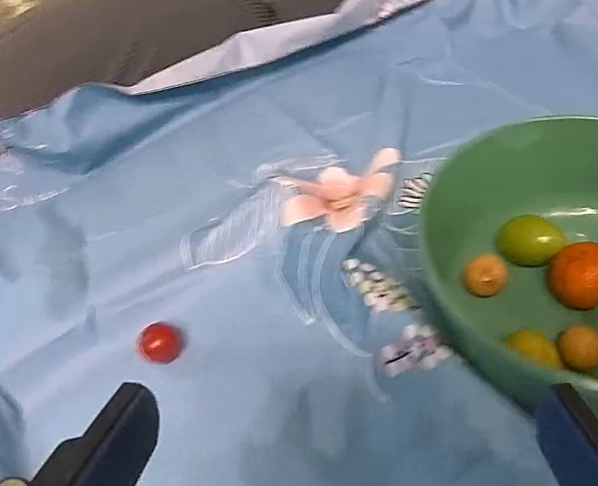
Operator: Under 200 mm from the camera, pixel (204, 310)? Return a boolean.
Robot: False
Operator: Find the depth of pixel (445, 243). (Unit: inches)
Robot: 10.7 in.
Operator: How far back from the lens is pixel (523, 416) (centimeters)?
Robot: 19.8 cm.
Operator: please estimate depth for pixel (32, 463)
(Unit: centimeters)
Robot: 27.8 cm.
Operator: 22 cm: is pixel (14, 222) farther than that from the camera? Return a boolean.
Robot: True
